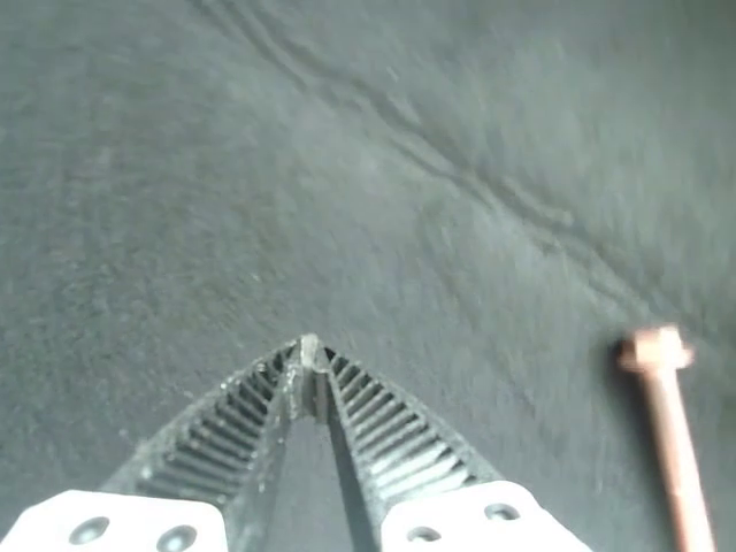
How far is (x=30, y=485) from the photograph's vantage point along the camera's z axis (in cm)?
14.8

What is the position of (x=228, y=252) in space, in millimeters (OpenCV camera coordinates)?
(-40, -4, 160)

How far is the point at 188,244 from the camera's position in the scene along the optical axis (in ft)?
0.52

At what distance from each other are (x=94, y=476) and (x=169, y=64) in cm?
12.7

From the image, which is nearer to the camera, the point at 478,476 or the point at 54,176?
the point at 478,476

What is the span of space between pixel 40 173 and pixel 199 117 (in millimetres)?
50

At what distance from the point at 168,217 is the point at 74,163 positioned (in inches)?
1.31

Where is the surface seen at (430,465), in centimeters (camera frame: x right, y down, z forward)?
(1.2, 3.3, 8.7)

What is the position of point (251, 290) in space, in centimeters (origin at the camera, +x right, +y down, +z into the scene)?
(-3.2, 0.7, 15.8)

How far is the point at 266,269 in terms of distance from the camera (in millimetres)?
160

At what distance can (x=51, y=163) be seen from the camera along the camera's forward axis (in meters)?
0.16

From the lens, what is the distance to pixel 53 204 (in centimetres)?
15.8

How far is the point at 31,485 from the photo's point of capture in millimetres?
148

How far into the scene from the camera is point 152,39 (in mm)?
170

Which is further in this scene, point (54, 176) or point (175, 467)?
point (54, 176)

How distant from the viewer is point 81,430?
0.15 meters

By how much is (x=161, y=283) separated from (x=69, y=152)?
1.96 inches

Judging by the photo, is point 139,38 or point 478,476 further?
point 139,38

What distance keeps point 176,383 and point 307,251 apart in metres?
0.06

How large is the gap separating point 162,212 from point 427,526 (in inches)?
4.84

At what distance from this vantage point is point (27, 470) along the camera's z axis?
14.9cm
